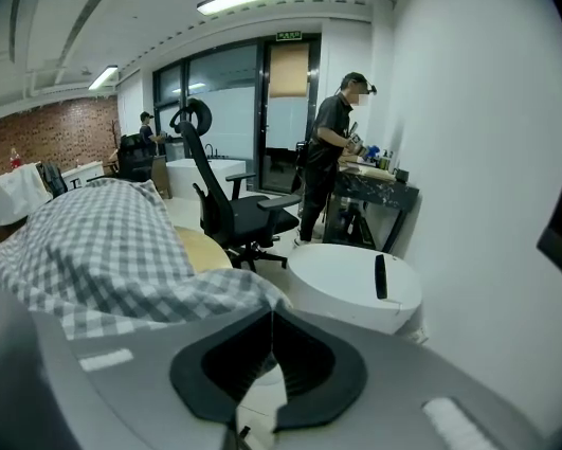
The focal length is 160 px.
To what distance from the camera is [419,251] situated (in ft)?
2.258

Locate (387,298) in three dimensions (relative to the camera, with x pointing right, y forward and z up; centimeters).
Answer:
(42.5, 53.7, -28.6)

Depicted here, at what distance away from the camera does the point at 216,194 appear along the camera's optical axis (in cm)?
68.5

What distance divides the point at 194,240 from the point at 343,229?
1102 millimetres

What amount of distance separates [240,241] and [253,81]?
269.9 centimetres

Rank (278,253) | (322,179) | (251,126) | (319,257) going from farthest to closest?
(251,126) > (278,253) > (322,179) > (319,257)

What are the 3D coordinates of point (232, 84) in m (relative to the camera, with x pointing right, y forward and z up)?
(-0.797, 2.135, 2.399)

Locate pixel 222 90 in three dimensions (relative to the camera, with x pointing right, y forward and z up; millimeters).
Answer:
(-990, 2218, 2363)

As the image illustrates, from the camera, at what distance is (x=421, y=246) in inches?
26.81

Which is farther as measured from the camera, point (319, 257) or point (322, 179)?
point (322, 179)

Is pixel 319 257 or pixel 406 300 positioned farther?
pixel 319 257

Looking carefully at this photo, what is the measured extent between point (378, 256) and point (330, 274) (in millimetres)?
298

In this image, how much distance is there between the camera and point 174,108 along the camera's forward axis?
8.334ft

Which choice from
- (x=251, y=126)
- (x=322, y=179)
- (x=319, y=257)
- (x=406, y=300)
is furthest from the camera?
(x=251, y=126)

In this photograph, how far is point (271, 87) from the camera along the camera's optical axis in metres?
2.069

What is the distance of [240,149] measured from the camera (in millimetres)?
2671

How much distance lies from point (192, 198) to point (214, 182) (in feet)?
7.141

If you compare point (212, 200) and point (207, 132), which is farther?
point (207, 132)

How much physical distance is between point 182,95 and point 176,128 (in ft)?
10.202

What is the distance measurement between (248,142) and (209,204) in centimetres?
220.9

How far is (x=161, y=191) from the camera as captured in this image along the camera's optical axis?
7.558 feet

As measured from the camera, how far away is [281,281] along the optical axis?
1.221 meters

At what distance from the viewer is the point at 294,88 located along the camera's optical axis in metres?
2.005
